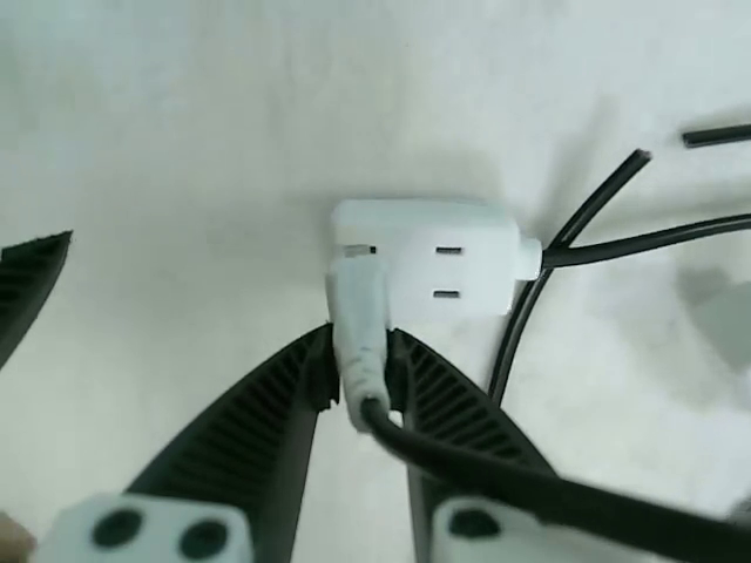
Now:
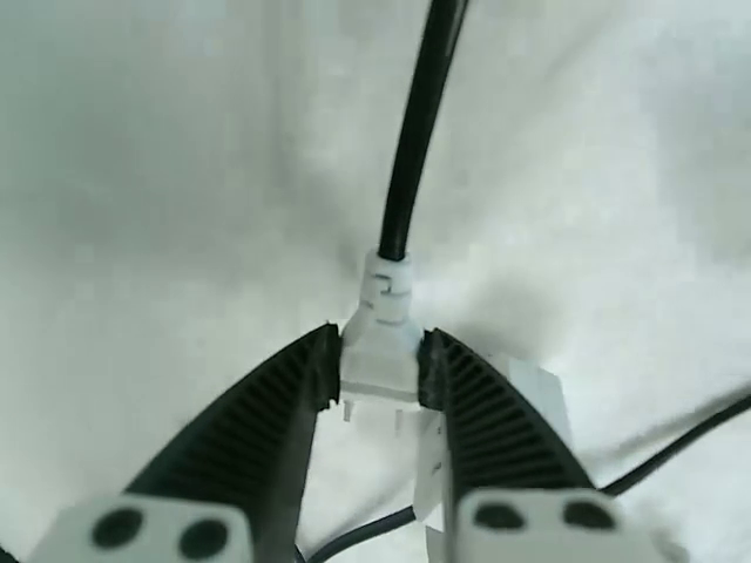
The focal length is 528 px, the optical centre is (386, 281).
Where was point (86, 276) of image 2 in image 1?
hidden
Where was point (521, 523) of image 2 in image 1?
on the gripper
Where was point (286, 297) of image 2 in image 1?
[368, 505]
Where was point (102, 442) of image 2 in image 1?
out of view
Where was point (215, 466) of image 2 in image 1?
on the gripper
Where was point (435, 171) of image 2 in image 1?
hidden
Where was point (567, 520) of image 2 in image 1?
on the gripper
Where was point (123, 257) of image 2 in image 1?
hidden
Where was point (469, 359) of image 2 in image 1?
on the gripper
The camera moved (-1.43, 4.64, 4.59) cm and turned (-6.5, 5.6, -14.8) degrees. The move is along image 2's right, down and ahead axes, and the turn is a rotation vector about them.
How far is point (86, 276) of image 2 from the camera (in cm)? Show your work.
In image 1: hidden, so can't triangulate
Depth ≈ 14.4 cm
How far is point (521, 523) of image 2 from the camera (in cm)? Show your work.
In image 1: it moves with the camera, so can't triangulate
Depth ≈ 7.2 cm
